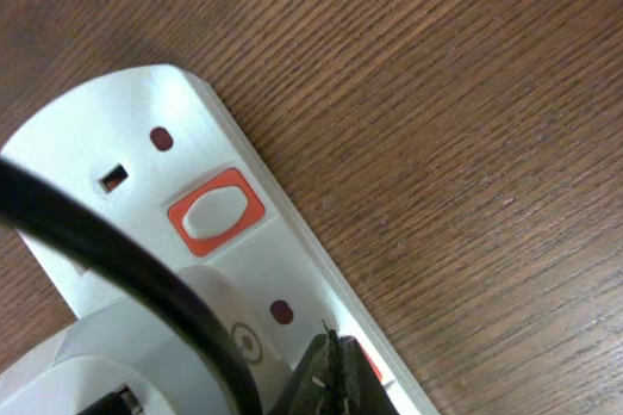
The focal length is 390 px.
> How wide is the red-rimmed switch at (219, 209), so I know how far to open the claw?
0.6 in
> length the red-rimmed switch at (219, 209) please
0.9 in
